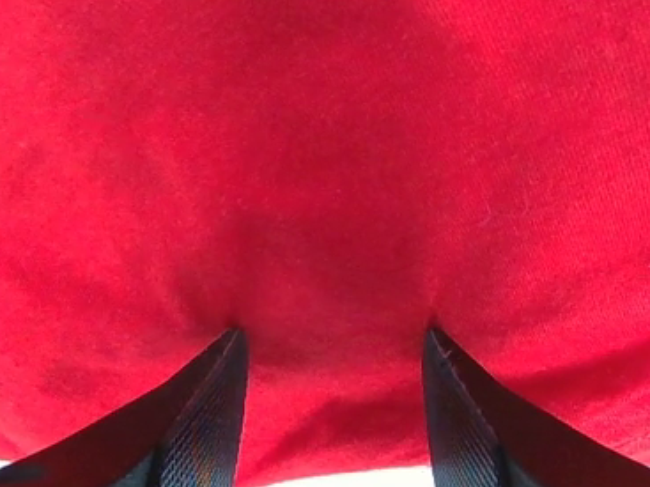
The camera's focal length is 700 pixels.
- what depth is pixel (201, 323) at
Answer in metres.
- 0.148 m.
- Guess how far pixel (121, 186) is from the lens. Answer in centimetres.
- 12.5 cm.
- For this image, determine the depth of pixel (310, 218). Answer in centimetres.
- 12.3 cm.
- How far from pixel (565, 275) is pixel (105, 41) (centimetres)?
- 8.6 cm.
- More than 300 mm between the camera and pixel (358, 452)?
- No.
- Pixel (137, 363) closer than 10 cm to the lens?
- No.
